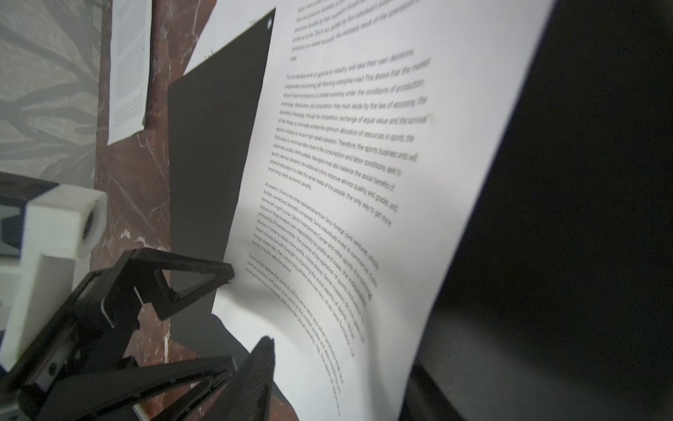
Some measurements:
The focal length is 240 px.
> i need the depth for the sheet near x=393, y=81
[a] 11.6 cm
[b] 21.8 cm
[a] 11.6 cm
> how much do we translate the arm in the plane perpendicular to the gripper's axis to target the sheet near x=393, y=81
[a] 3.4 cm right, then 8.9 cm down
[b] 3.4 cm right, then 8.9 cm up
[c] 3.4 cm left, then 8.9 cm down
[d] 3.4 cm left, then 8.9 cm up
[b] 3.4 cm right, then 8.9 cm up
